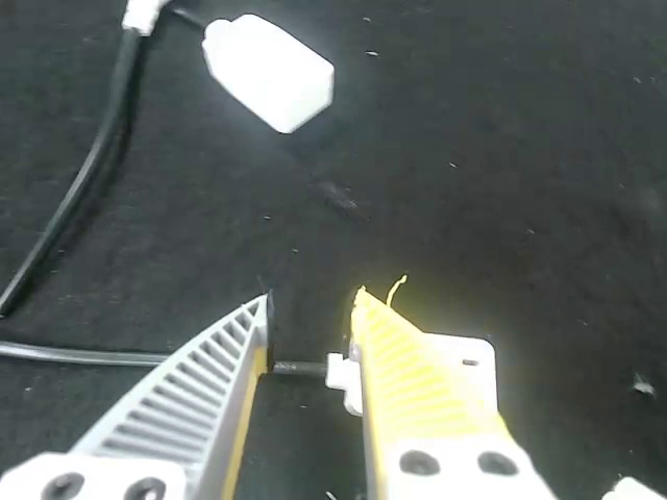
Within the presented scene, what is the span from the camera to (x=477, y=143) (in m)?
0.228

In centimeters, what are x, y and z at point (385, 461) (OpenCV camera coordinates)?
(1.0, 3.5, 7.5)

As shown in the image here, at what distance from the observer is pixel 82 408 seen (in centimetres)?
15.8

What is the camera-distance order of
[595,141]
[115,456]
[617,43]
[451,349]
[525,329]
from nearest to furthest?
[115,456]
[451,349]
[525,329]
[595,141]
[617,43]

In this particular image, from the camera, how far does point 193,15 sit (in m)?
0.230

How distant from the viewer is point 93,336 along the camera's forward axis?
16.7 cm

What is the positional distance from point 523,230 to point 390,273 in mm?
67

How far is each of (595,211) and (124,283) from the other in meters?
0.209

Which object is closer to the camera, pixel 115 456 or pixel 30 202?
pixel 115 456

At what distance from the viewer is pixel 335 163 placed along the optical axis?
8.27 inches

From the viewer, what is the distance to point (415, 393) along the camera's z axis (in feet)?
0.293

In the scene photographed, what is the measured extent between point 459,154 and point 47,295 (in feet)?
0.595

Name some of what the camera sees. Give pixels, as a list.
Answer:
- thin black cord (297, 368)

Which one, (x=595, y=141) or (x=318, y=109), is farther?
(x=595, y=141)

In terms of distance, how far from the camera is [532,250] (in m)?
0.210

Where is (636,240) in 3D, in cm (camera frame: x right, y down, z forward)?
(14.6, -0.1, 22.1)

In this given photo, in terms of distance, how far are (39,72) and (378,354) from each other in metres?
0.193

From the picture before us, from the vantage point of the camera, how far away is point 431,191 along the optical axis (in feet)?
0.700
